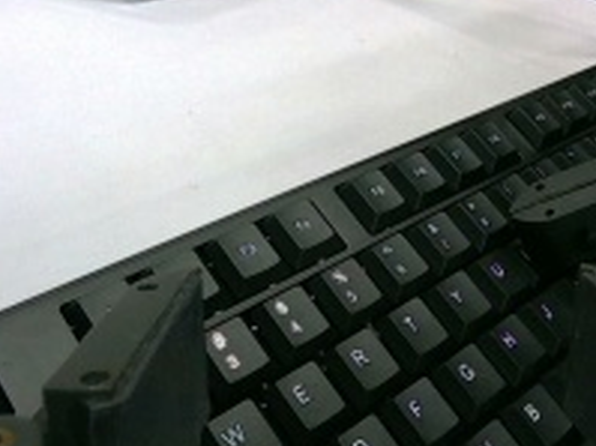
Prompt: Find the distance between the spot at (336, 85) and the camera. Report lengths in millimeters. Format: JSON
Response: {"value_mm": 259}

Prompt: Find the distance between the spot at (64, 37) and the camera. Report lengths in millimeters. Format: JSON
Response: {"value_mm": 237}

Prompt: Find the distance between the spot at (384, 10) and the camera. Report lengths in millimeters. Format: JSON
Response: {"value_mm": 299}

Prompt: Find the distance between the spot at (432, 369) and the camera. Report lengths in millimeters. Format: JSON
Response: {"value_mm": 170}

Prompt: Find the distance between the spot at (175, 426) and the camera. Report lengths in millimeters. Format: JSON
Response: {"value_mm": 90}

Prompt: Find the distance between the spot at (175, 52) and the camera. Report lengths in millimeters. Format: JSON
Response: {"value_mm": 247}

